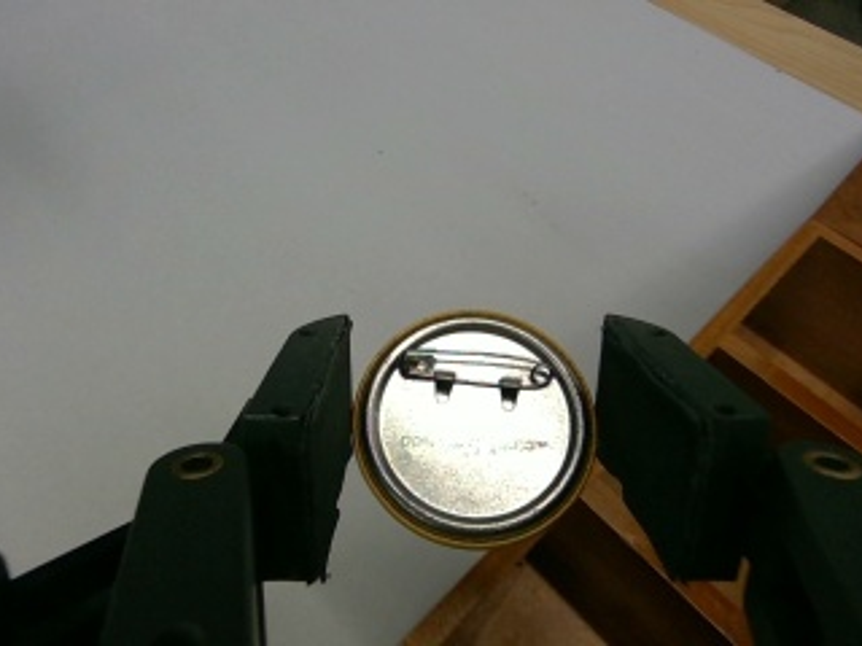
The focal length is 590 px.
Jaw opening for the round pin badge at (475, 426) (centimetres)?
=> It's about 3.6 centimetres across.
